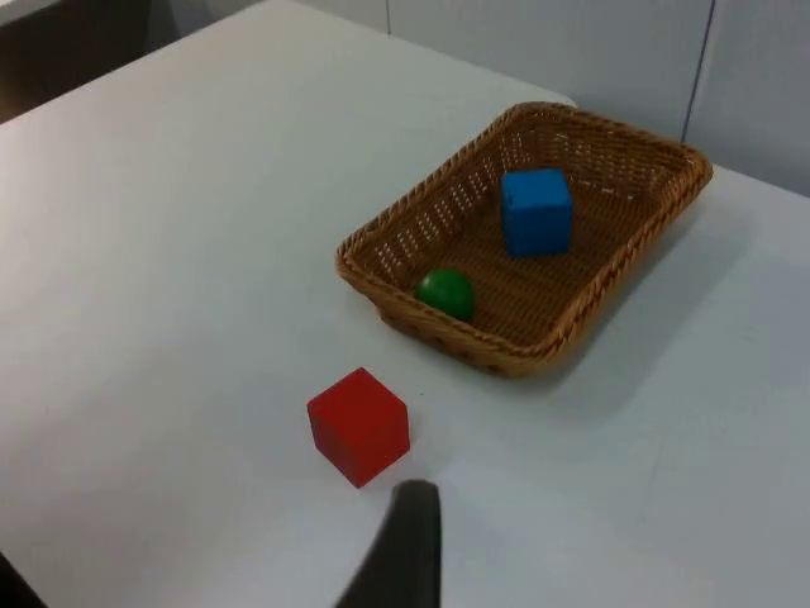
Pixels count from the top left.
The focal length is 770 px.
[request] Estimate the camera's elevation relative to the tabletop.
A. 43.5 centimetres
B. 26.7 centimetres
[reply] A.
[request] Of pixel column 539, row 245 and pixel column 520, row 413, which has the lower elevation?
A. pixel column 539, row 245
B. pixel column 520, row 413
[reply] B.
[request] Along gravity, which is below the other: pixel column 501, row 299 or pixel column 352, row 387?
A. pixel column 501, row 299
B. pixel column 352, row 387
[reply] A.
